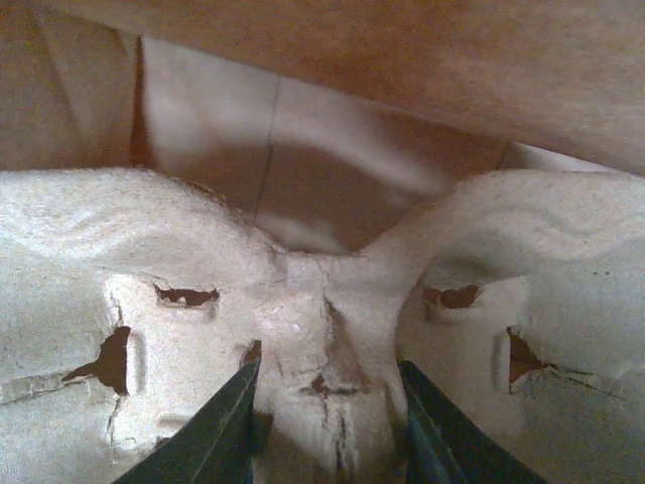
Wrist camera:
Tell me how far into the scene the surface at x=620, y=426 sits, measured from the camera. Tell me briefly.
=> Somewhere near 13.3 centimeters.
How far does the surface at x=88, y=453 lie from the point of view of this shot? Tell me briefly.
=> It's about 12.2 centimeters away.
Looking at this photo, what's the depth of the surface at x=155, y=316? Tell me briefly.
=> The surface at x=155, y=316 sits about 11.6 centimeters away.
If I'm looking through this camera, how far away is the surface at x=611, y=416? Tell me briefly.
=> The depth is 13.3 centimeters.
Kindly provide the distance between the surface at x=438, y=418 and the surface at x=266, y=403. Tell me briefly.
=> Roughly 3.0 centimeters.
How much farther from the viewer is the surface at x=464, y=391 than the surface at x=266, y=403? Tell me briefly.
=> Just about 5.8 centimeters.
